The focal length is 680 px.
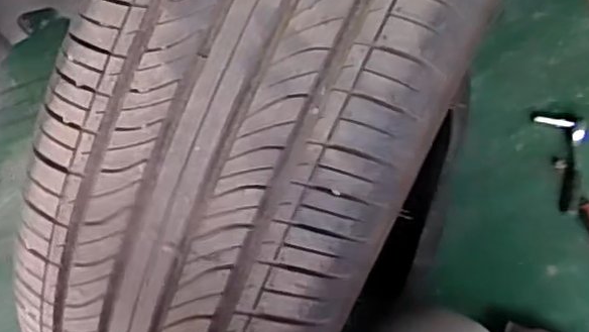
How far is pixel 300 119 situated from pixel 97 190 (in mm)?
119

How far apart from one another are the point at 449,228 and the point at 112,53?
65.0 cm

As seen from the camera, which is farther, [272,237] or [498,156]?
[498,156]

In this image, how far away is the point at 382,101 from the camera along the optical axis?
1.106 feet

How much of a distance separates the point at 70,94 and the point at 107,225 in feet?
0.243

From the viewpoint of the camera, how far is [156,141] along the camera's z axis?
350mm

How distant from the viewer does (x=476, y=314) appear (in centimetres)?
89.6

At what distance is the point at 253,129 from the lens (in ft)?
1.102

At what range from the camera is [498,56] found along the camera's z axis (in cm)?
98.6

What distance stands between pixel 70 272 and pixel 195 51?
6.09 inches

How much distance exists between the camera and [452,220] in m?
0.914

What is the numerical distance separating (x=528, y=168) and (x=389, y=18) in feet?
2.272

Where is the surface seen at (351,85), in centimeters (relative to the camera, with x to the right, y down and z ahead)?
(2.8, -4.0, 33.2)

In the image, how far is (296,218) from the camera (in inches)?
13.64

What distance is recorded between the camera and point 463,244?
91.3 cm

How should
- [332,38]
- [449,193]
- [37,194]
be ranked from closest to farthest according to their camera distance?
[332,38] → [37,194] → [449,193]

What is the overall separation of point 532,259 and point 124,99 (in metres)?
0.698

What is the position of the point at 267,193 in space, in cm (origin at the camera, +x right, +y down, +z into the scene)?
(-1.4, 1.3, 34.4)

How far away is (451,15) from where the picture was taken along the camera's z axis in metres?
0.341

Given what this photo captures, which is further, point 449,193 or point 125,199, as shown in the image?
point 449,193

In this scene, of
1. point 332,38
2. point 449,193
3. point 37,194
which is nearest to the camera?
point 332,38

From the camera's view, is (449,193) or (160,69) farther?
(449,193)

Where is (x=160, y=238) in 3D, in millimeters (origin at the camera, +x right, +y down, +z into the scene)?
(-71, 38, 363)
